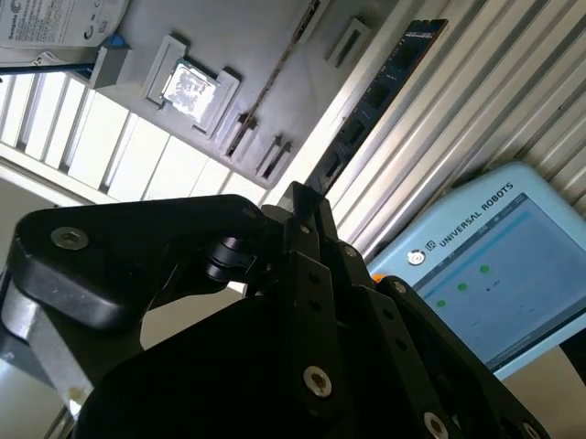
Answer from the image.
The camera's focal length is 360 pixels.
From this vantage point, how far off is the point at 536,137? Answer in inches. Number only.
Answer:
12.7
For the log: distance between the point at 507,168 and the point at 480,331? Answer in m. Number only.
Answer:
0.186
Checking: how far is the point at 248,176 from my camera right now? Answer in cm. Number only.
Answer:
33.8
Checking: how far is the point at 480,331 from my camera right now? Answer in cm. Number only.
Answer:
38.9
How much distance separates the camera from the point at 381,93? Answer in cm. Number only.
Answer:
14.0
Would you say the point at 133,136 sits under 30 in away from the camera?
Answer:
Yes.
